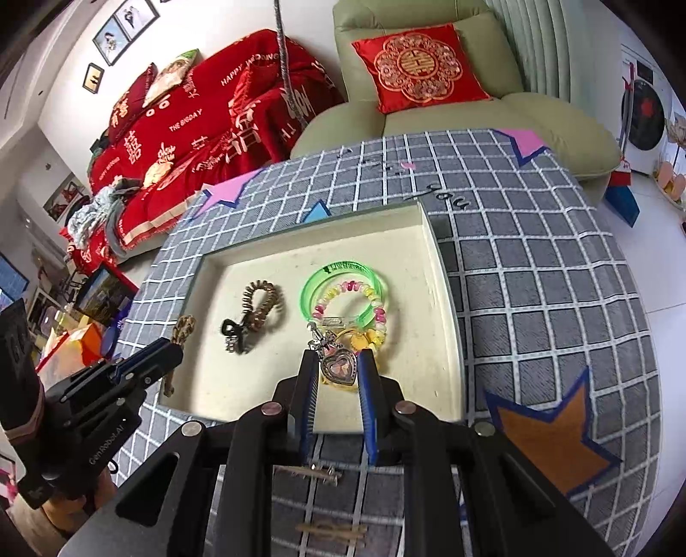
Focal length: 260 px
Determine whether the black clip at pixel [232, 328] or the grey checked tablecloth at pixel [536, 300] is closer to the camera.
the grey checked tablecloth
depth check: the heart pendant at pixel [340, 369] vs the spot at pixel [160, 99], which is farther
the spot at pixel [160, 99]
Compared with the spot at pixel [143, 176], is the spot at pixel [387, 455] closer to the camera? Yes or no?
yes
What is the depth value of the spot at pixel [422, 197]? [cm] A rough figure will do.
30 cm
From the camera, how far is the spot at pixel [549, 285]? [cm] A rough figure will do.
19 cm
